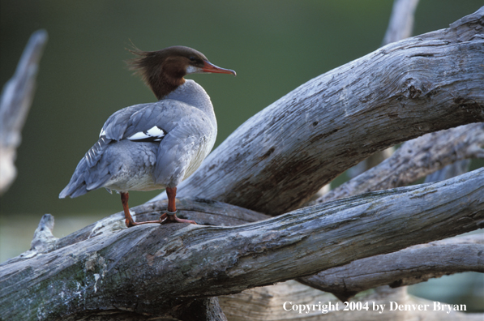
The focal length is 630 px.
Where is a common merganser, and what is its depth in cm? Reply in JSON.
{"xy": [153, 134], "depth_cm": 149.1}
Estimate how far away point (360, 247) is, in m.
1.302
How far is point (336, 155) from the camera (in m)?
1.701
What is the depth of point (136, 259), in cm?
142.1
